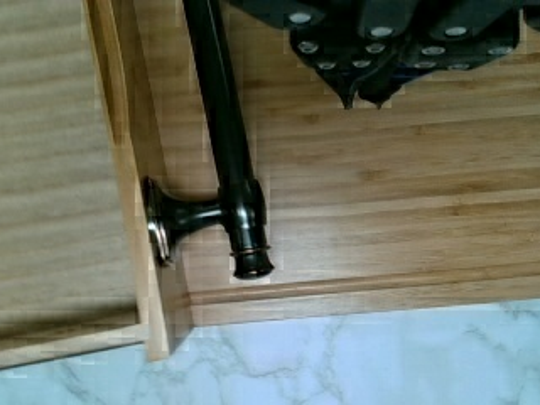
Comparing how far point (49, 198) and point (152, 350) are from the camera, the farther is point (49, 198).
Point (534, 63) and point (118, 19) sit about 11.0 in from each other.
Point (127, 225) has a depth from the camera of 10.8 in.
